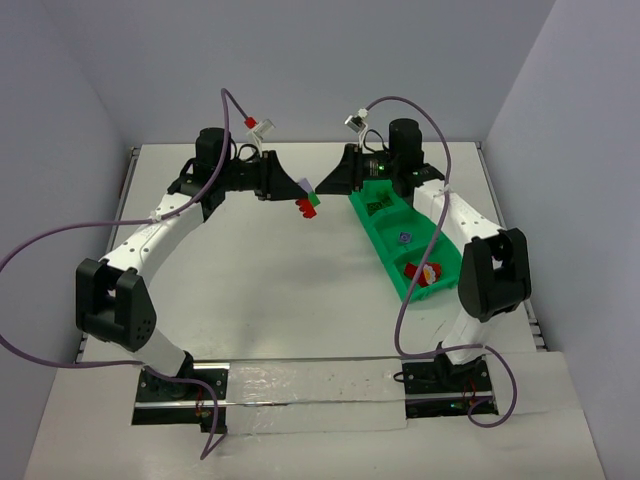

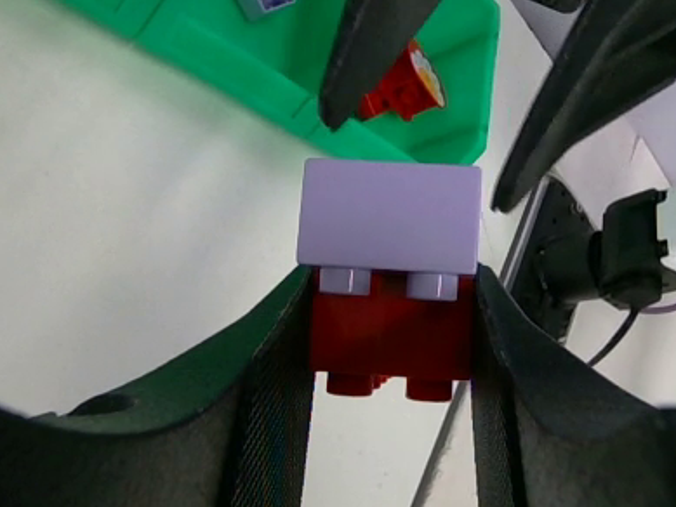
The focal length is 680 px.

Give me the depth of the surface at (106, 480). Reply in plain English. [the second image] Close to 5.3cm.
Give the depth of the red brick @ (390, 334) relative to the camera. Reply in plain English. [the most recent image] Roughly 12.5cm.
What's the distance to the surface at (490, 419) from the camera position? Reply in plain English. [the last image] Estimated at 9.5cm.
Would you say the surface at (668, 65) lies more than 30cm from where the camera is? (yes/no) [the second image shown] no
